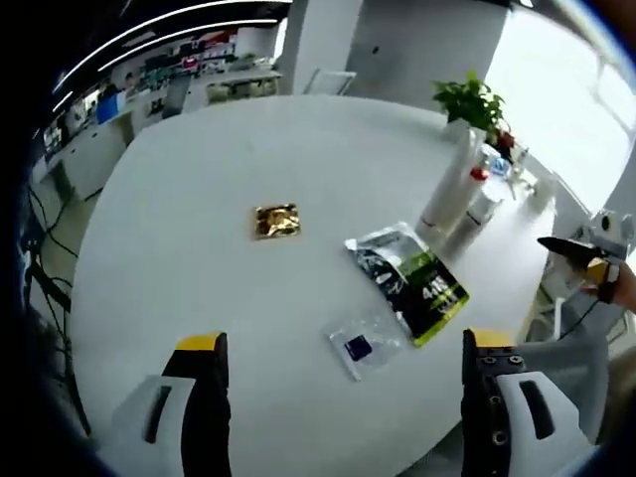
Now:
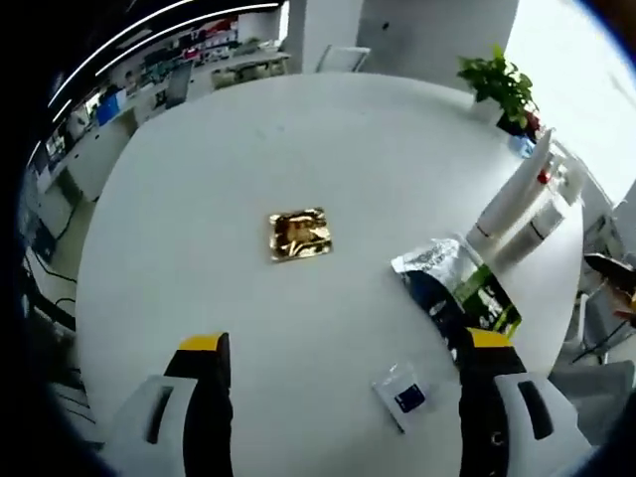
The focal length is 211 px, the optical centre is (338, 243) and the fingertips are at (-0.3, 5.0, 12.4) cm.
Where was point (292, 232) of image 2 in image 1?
[271, 220]
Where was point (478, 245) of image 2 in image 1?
[424, 234]
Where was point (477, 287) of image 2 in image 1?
[421, 265]
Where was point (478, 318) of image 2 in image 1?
[421, 290]
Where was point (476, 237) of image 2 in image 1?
[421, 227]
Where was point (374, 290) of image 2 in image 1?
[331, 263]
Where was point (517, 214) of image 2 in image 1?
[455, 206]
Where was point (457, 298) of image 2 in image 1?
[401, 272]
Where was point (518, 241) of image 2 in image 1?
[459, 229]
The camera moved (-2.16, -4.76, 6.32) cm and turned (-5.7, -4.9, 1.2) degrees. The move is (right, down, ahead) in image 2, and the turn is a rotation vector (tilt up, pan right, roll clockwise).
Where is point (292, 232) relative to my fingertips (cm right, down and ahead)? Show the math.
In image 1: (271, 220)
Lens distortion: small
With the camera's turn undone = (271, 220) rotated by (5.7, 4.9, -1.2) degrees = (289, 200)
Shift in y = 200 - 232 = -32 px
Pixels from centre = 200 - 243 = -43 px
Depth = (focal length * move down - pixels from centre * move ahead) / shift = (211 * (-4.76) - (-43) * 6.32) / (-32) = (-1004.36 - (-271.76)) / (-32) = -732.6 / (-32) = 22.9 cm
Right of the camera = (x - centre x) * depth / focal length = (292 - 338) * 22.9 / 211 = -5.0 cm
Down from the camera = (y - centre y) * depth / focal length = (232 - 243) * 22.9 / 211 = -1.2 cm
Offset = (right, down, depth) - fingertips = (-5.0, -1.2, 22.9) - (-0.3, 5.0, 12.4) = (-4.7, -6.2, 10.5) cm
If I closed now, would that point be between the fingertips? no
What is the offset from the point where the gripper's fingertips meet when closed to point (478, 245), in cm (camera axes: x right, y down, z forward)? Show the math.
In image 1: (424, 234)
Lens distortion: significant, but it mostly cancels in the depth
With the camera's turn undone = (424, 234) rotated by (5.7, 4.9, -1.2) degrees = (446, 210)
Shift in y = 210 - 245 = -35 px
Pixels from centre = 210 - 243 = -33 px
Depth = (focal length * move down - pixels from centre * move ahead) / shift = (211 * (-4.76) - (-33) * 6.32) / (-35) = (-1004.36 - (-208.56)) / (-35) = -795.8 / (-35) = 22.7 cm
Right of the camera ≈ 17.9 cm
Down from the camera ≈ 0.3 cm
Offset = (right, down, depth) - fingertips = (17.9, 0.3, 22.7) - (-0.3, 5.0, 12.4) = (18.2, -4.7, 10.3) cm
If I closed now, would that point be between the fingertips? no
